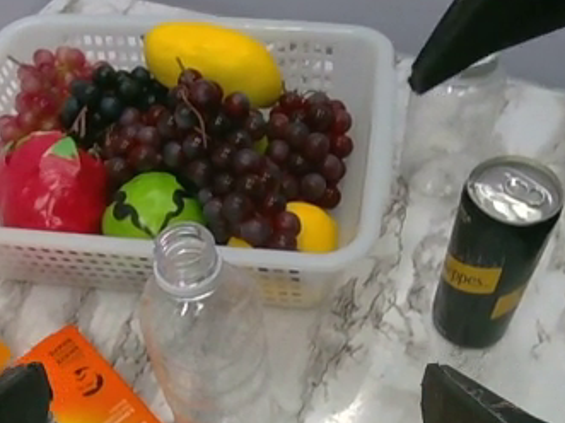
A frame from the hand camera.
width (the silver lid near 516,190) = 2.2 inches
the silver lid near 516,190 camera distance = 15.2 inches
